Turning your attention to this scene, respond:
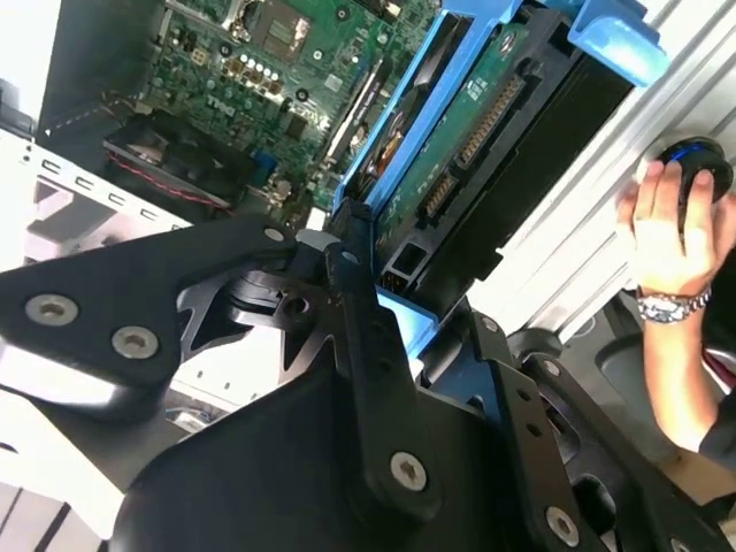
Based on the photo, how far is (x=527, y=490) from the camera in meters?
0.071

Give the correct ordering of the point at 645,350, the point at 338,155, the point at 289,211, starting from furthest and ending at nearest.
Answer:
the point at 645,350
the point at 289,211
the point at 338,155

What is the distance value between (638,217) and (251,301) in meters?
0.428

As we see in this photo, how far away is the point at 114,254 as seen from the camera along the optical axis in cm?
7.9

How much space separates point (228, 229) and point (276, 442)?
5.3cm

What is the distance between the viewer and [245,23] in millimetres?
379

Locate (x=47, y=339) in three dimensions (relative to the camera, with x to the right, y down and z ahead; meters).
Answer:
(-0.043, 0.009, 0.060)

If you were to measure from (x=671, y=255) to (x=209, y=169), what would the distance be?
418 mm

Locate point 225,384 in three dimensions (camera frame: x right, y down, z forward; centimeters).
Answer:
(-19.5, 15.5, 63.6)

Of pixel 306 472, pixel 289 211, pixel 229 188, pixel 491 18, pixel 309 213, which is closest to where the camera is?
pixel 306 472

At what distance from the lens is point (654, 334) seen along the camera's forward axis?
54.8 cm

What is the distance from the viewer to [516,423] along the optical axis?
85 mm

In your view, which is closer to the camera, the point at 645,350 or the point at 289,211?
the point at 289,211

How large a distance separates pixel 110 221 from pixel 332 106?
0.915 feet

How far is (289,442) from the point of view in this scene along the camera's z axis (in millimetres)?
67

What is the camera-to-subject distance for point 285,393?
0.075 metres

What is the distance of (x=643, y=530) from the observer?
79 mm

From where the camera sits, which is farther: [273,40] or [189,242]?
[273,40]

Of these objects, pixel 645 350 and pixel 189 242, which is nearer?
pixel 189 242

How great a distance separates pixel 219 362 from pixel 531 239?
427mm

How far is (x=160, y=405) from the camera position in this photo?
0.221ft

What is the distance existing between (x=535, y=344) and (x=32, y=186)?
1.981 feet

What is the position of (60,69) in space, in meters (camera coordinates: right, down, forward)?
(-0.193, -0.129, 0.285)
